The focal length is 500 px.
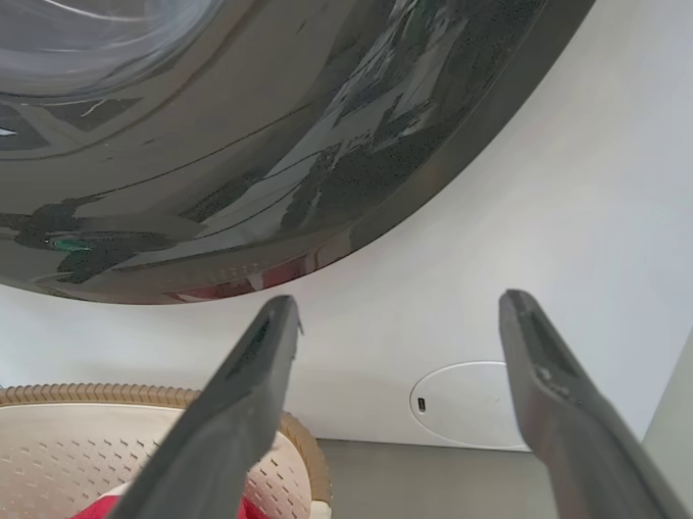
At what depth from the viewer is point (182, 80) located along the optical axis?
21.9cm

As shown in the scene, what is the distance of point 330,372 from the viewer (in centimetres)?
37.6

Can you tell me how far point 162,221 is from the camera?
9.83 inches

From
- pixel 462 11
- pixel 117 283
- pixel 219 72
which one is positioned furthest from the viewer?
pixel 117 283

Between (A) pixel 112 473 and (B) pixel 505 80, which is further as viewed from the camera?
(A) pixel 112 473

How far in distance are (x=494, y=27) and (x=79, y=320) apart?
34.6 centimetres

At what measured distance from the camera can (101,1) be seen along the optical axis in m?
0.230

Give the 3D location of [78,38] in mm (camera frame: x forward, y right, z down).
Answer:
(234, -122, -101)

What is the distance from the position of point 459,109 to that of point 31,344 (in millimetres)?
389

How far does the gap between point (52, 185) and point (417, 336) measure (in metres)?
0.226

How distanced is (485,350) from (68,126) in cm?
27.3

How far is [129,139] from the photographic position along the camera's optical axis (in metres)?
0.235

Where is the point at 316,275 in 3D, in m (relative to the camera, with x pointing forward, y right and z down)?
(0.309, -0.018, 0.010)

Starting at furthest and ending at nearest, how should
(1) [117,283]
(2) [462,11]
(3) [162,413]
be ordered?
(3) [162,413]
(1) [117,283]
(2) [462,11]

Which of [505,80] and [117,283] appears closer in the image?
[505,80]

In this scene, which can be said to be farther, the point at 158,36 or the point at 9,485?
the point at 9,485

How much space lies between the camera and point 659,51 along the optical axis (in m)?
0.191

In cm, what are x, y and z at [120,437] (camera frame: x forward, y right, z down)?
(36.3, -15.9, 12.6)

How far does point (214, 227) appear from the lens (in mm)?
247

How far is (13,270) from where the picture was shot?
27.2 centimetres

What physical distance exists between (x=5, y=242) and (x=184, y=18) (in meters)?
0.149

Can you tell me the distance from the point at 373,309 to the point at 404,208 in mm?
113

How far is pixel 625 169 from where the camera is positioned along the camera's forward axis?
229 mm
